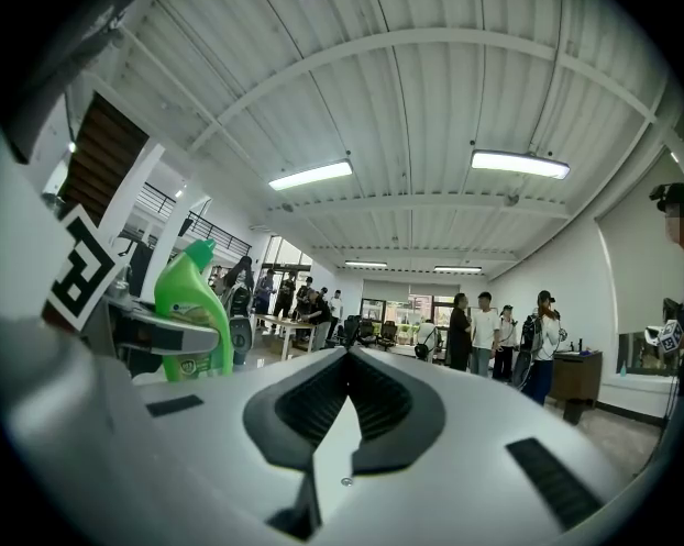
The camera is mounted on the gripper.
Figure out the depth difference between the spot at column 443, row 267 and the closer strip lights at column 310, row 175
~1.94 m
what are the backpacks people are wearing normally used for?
carrying personal belongings
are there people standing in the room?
yes, several people are standing around the room.
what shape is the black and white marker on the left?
it's a square, tilted at an angle.
